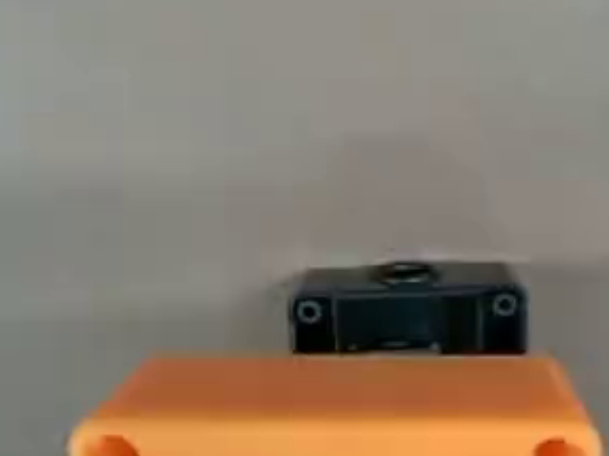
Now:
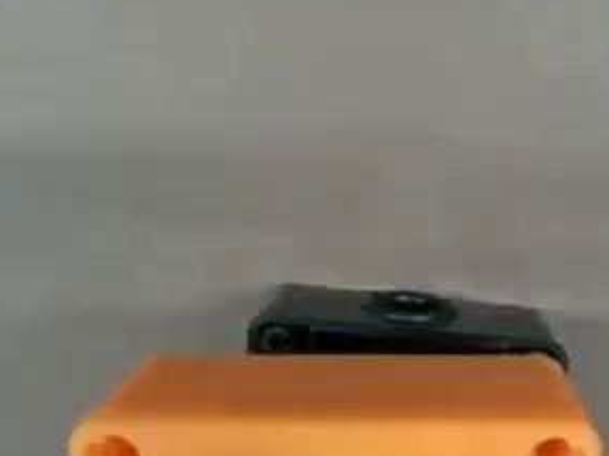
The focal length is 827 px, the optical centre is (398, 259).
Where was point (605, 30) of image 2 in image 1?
[525, 41]
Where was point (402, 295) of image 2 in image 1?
[398, 265]
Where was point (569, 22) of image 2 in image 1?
[496, 39]
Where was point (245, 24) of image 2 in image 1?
[250, 76]
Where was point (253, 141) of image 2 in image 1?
[269, 163]
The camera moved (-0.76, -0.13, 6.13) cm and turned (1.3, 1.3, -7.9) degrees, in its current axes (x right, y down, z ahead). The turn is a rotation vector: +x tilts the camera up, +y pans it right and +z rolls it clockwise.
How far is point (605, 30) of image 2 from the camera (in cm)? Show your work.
Same point in image 1: (525, 41)
Lens distortion: small
Corrected for the turn = (525, 41) rotated by (-1.3, -1.3, 7.9) degrees = (532, 80)
Disparity in x = 532 - 605 = -73 px
Pixels from centre = 532 - 398 = 134 px
Depth = (focal length × move right - pixels from centre × move ahead) / disparity = (827 × (-0.76) - 134 × 6.13) / (-73) = (-628.52 - 821.42) / (-73) = -1449.94 / (-73) = 19.9 cm
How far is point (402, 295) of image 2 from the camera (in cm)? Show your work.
Same point in image 1: (398, 265)
Lens distortion: small
Corrected for the turn = (398, 265) rotated by (-1.3, -1.3, 7.9) degrees = (377, 282)
Disparity in x = 377 - 402 = -25 px
Pixels from centre = 377 - 398 = -21 px
Depth = (focal length × move right - pixels from centre × move ahead) / disparity = (827 × (-0.76) - (-21) × 6.13) / (-25) = (-628.52 - (-128.73)) / (-25) = -499.79 / (-25) = 20.0 cm
